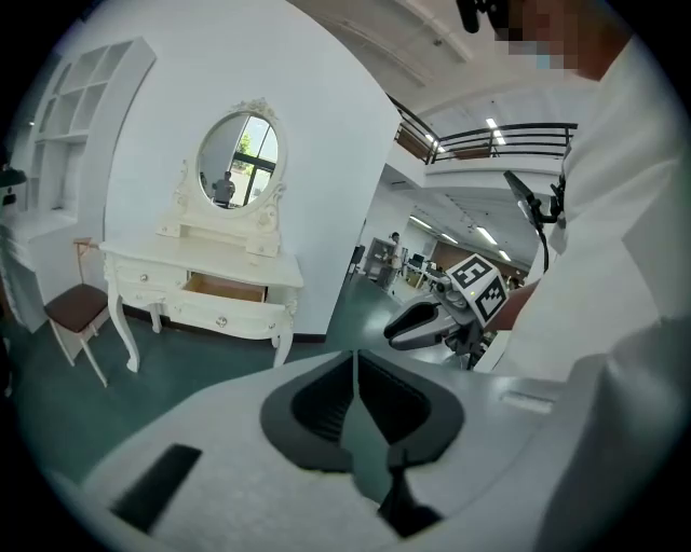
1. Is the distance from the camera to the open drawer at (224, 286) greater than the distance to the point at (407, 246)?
No
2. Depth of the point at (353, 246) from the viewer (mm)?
1222 millimeters
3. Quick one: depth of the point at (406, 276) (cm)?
511.7 centimeters
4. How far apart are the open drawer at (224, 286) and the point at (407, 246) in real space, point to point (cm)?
511.4 centimeters
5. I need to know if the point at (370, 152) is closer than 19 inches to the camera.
No
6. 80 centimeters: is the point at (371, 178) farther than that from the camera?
Yes
